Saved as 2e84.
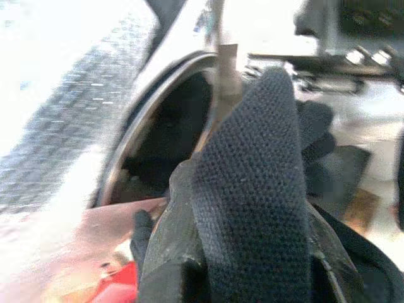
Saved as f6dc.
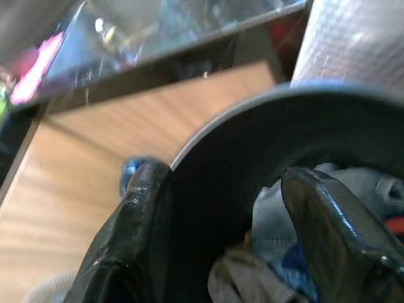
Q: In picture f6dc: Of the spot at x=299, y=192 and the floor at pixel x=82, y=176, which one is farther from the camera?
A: the floor at pixel x=82, y=176
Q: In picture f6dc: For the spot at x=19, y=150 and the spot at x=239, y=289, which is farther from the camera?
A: the spot at x=19, y=150
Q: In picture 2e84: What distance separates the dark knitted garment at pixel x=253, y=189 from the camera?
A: approx. 5.4 centimetres
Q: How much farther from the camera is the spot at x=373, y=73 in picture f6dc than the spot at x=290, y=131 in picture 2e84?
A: 17.4 centimetres
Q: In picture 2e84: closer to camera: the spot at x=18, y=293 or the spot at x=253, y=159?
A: the spot at x=253, y=159
